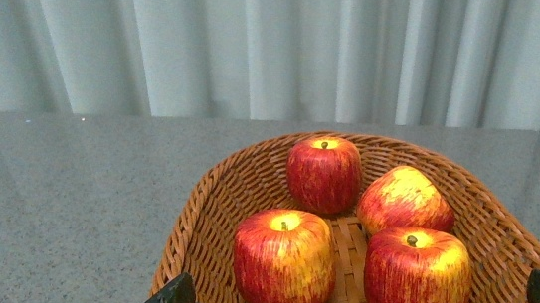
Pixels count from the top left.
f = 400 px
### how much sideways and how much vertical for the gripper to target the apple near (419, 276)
4.8 cm right, then 8.8 cm down

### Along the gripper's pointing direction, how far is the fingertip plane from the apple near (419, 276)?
9.3 cm

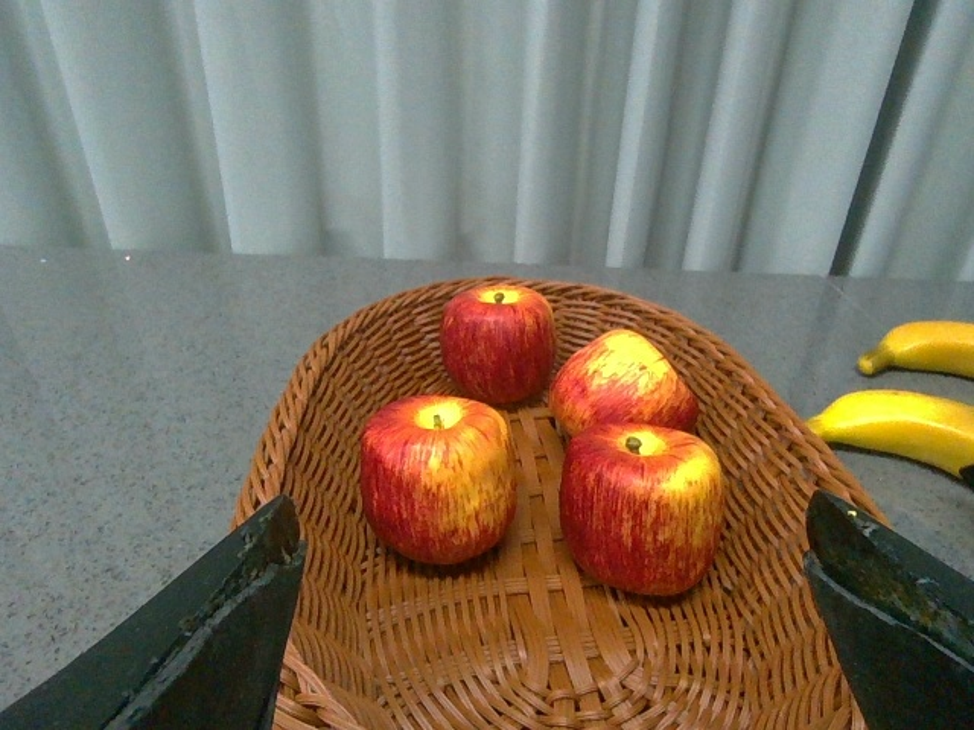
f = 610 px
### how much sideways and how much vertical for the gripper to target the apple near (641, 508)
4.8 cm right, then 9.0 cm down

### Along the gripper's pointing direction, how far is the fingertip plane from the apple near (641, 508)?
9.2 cm

